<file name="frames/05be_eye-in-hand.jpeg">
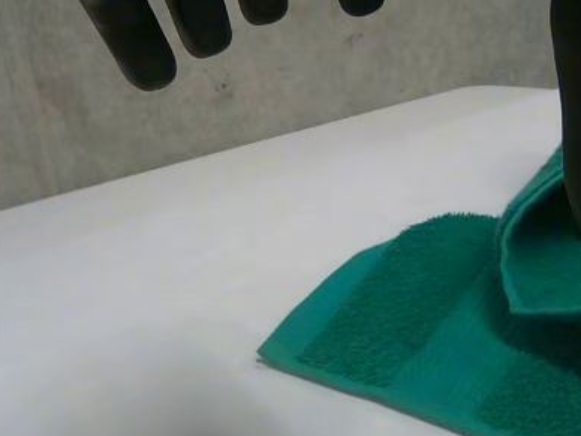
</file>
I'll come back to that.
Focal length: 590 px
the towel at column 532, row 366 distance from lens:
23.2 cm.
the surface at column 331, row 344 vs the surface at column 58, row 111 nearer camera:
The surface at column 331, row 344.
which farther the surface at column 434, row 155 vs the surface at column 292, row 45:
The surface at column 292, row 45.
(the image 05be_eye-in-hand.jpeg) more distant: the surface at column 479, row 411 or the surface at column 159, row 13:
The surface at column 159, row 13.
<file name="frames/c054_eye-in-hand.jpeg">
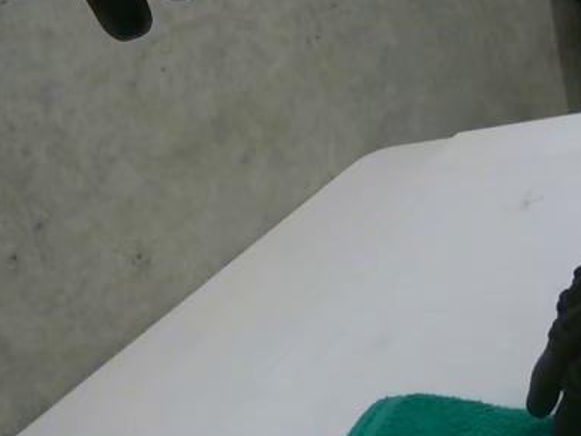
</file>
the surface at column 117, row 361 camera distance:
68.1 cm.
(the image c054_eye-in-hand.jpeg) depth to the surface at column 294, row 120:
89.0 cm.
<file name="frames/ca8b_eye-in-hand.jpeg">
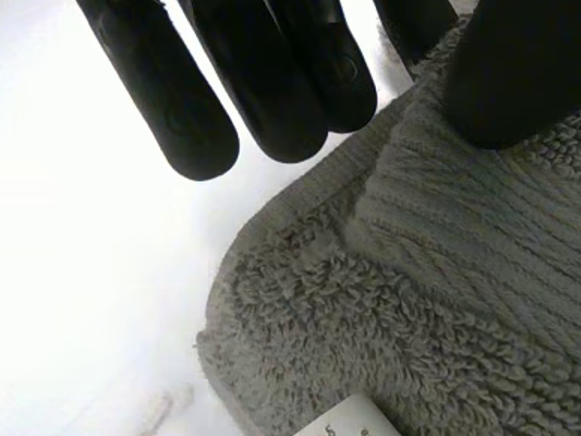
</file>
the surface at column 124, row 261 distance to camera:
27.8 cm.
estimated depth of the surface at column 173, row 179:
29.2 cm.
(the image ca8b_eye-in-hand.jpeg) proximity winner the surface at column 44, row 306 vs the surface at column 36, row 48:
The surface at column 44, row 306.
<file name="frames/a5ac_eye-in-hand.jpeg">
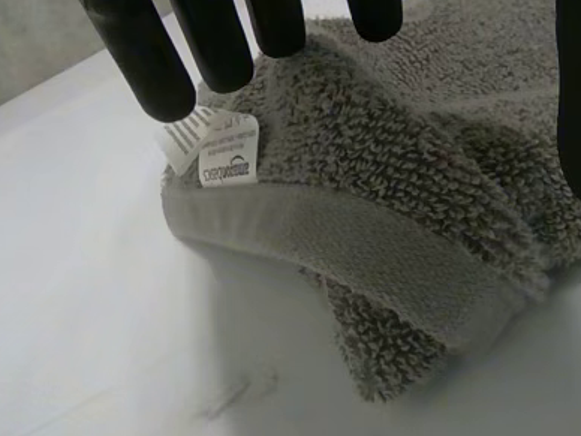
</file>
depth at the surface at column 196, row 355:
19.1 cm.
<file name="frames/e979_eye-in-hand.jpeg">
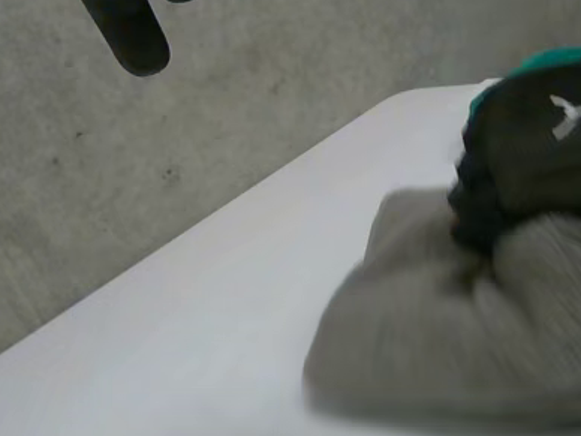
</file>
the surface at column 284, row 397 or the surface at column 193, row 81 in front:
The surface at column 284, row 397.
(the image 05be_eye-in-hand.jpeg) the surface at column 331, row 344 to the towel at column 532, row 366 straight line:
8.8 cm.
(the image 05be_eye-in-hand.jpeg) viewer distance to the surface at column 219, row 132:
73.0 cm.
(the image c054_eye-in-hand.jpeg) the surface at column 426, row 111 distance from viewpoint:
111.5 cm.
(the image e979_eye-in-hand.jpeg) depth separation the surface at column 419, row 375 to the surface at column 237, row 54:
48.9 cm.
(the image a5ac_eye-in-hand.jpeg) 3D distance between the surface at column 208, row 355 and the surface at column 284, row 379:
3.2 cm.
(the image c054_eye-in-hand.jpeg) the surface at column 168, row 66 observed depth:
75.3 cm.
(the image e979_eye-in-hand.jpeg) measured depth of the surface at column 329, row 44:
89.8 cm.
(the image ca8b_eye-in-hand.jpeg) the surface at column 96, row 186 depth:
32.2 cm.
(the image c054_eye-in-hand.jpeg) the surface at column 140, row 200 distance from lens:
72.6 cm.
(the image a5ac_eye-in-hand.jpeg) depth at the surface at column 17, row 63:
65.9 cm.
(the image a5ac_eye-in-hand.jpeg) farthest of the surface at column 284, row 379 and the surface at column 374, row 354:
The surface at column 284, row 379.
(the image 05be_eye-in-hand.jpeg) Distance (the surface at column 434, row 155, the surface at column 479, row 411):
37.0 cm.
